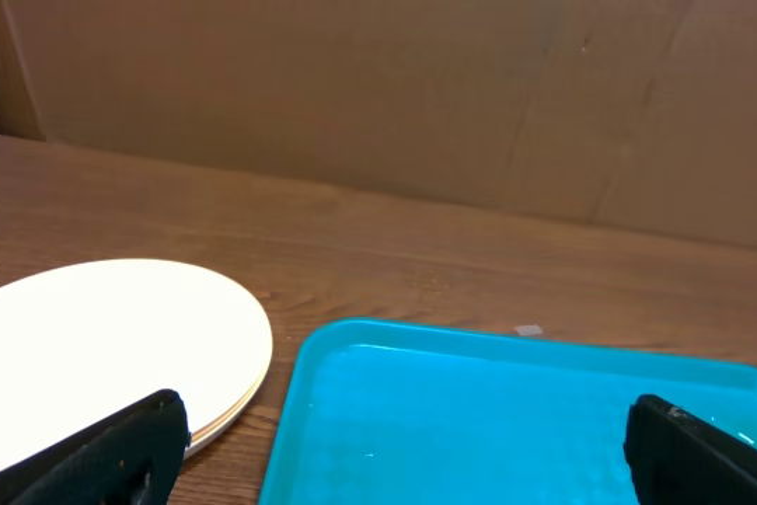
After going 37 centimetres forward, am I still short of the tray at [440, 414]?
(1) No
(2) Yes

1

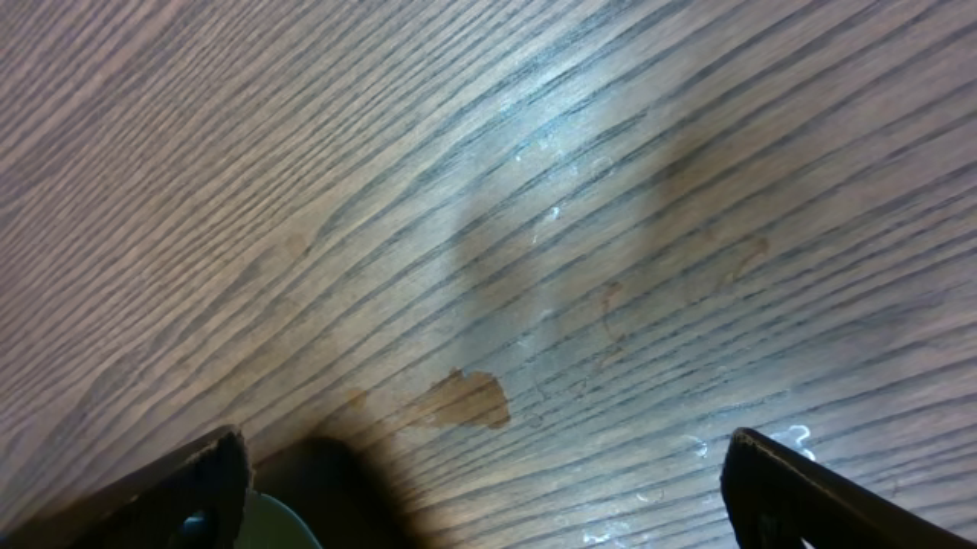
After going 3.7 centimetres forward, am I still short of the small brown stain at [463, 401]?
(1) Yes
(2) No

1

